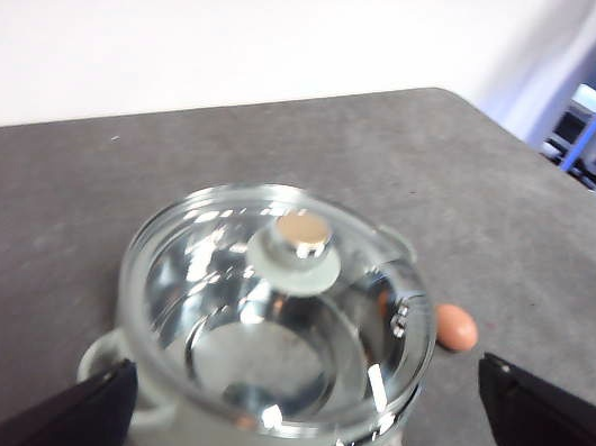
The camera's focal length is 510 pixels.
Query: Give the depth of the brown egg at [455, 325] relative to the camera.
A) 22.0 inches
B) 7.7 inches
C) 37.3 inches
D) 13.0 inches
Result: A
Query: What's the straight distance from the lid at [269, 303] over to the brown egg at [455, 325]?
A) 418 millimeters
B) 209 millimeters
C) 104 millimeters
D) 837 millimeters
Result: B
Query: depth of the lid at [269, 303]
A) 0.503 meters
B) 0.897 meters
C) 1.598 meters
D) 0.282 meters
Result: A
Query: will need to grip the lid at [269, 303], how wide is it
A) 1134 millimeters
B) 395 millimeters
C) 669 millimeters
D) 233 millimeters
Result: D
